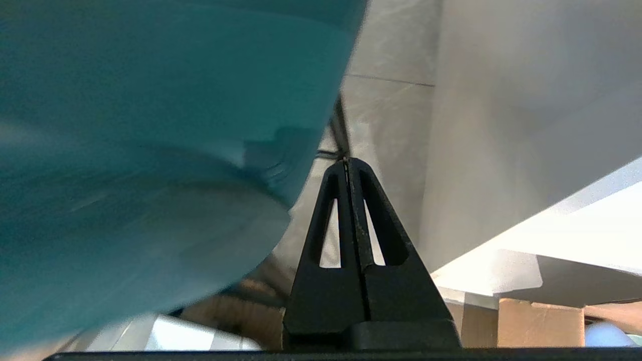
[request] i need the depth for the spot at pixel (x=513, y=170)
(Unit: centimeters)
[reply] Its depth is about 29.1 cm.
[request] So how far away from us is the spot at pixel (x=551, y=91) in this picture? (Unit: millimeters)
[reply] Looks like 250 mm.
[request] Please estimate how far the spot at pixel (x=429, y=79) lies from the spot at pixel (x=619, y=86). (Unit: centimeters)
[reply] ~83.7 cm
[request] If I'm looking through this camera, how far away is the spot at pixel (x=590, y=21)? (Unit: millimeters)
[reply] It's 218 mm away.
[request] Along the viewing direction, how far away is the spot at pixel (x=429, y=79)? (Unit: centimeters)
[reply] 95.9 cm or so.
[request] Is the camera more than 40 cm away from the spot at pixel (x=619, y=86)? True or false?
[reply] false
